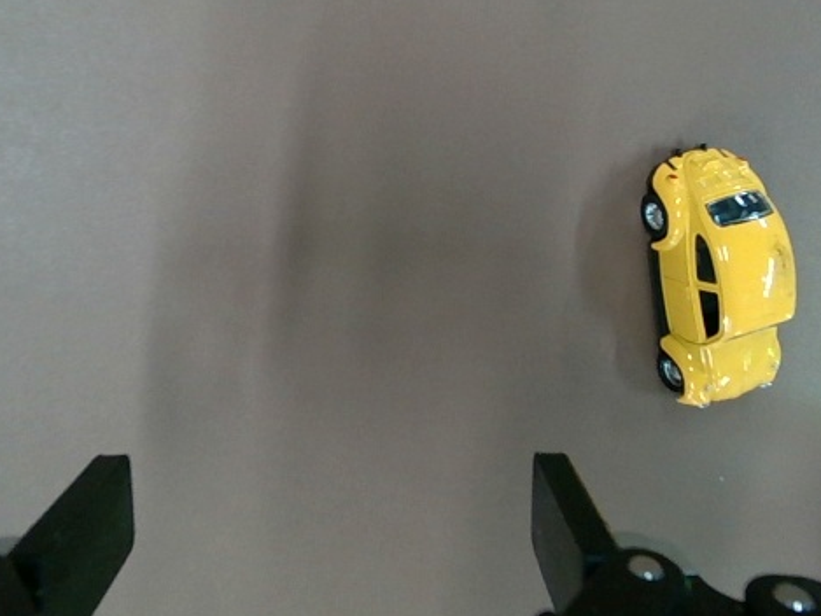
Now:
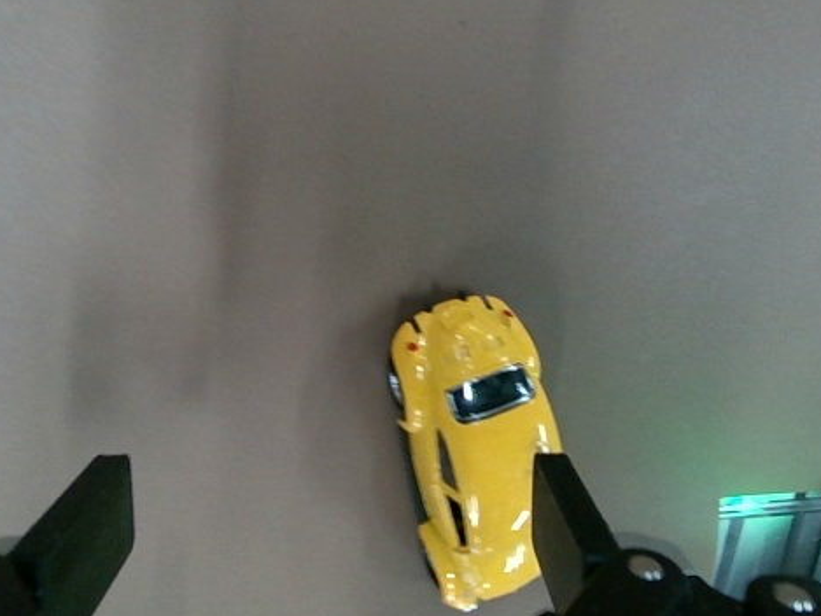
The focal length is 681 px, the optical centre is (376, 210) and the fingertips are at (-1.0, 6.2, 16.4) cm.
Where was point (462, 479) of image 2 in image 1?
[720, 270]
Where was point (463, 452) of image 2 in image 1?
[722, 248]
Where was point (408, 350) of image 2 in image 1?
[669, 180]
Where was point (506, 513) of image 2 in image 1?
[754, 300]
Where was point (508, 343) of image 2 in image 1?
[747, 177]
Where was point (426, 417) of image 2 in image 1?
[686, 228]
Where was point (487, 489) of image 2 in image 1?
[741, 277]
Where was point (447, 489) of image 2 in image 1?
[703, 285]
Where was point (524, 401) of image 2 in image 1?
[766, 214]
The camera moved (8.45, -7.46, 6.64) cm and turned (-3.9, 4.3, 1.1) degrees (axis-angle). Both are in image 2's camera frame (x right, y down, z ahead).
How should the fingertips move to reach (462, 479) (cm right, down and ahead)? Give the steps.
Match in image 1: (720, 270)
Lens distortion: small
Corrected for the turn = (720, 270) rotated by (3.9, -4.3, -1.1) degrees = (658, 216)
Disparity in y = 216 - 479 = -263 px
Pixels from centre = 216 - 210 = 6 px
Depth = (focal length · move down - pixels from centre · move ahead) / disparity = (681 · (-7.46) - 6 · 6.64) / (-263) = (-5080.26 - 39.84) / (-263) = -5120.1 / (-263) = 19.5 cm
Right of the camera = (x - centre x) · depth / focal length = (462 - 376) · 19.5 / 681 = 2.5 cm
Down from the camera = (y - centre y) · depth / focal length = (479 - 210) · 19.5 / 681 = 7.7 cm
Offset = (right, down, depth) - fingertips = (2.5, 7.7, 19.5) - (-1.0, 6.2, 16.4) = (3.5, 1.5, 3.1) cm
Between the fingers? no
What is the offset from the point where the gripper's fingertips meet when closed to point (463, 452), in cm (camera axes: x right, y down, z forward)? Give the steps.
Match in image 1: (722, 248)
Lens distortion: small
Corrected for the turn = (722, 248) rotated by (3.9, -4.3, -1.1) degrees = (660, 195)
Disparity in y = 195 - 452 = -257 px
Pixels from centre = 195 - 210 = -15 px
Depth = (focal length · move down - pixels from centre · move ahead) / disparity = (681 · (-7.46) - (-15) · 6.64) / (-257) = (-5080.26 - (-99.6)) / (-257) = -4980.66 / (-257) = 19.4 cm
Right of the camera = (x - centre x) · depth / focal length = (463 - 376) · 19.4 / 681 = 2.5 cm
Down from the camera = (y - centre y) · depth / focal length = (452 - 210) · 19.4 / 681 = 6.9 cm
Offset = (right, down, depth) - fingertips = (2.5, 6.9, 19.4) - (-1.0, 6.2, 16.4) = (3.5, 0.7, 3.0) cm
Between the fingers? no
